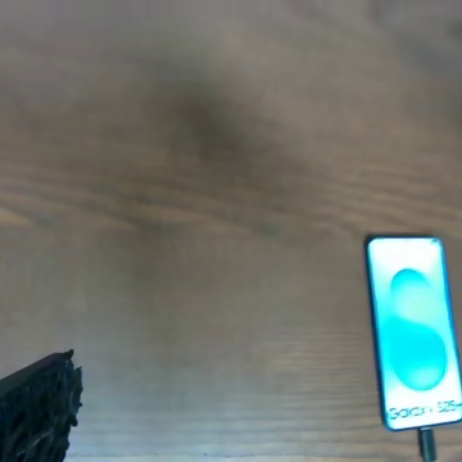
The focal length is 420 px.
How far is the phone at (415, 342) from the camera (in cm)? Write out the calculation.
Actual size ≈ 15.9 cm
Edges: (404, 235), (425, 426)
Size in the image = sqrt((425 - 404)^2 + (426 - 235)^2) = 192 px
Distance from the camera = focal length * actual size / size in the image = 420 * 15.9 / 192 = 34.8 cm
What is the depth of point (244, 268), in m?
0.33
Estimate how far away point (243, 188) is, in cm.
34.8
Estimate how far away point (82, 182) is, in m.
0.31
